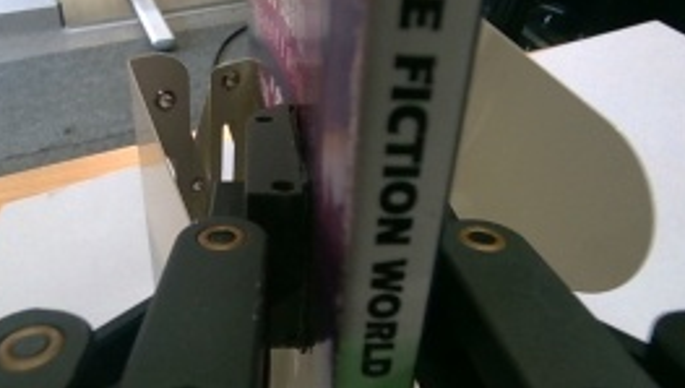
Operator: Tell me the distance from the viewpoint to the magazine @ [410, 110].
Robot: 2.1 inches.
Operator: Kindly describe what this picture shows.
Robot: A dark mechanical gripper is positioned around an upright book or magazine with lettering on its spine, with curved beige metal plates on either side and a white surface beneath.
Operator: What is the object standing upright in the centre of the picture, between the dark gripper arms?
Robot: A book or magazine
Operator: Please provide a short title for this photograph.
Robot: Gripper Around an Upright Book
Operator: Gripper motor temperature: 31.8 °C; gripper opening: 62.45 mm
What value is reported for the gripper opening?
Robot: The reported gripper opening is 62.45 mm.
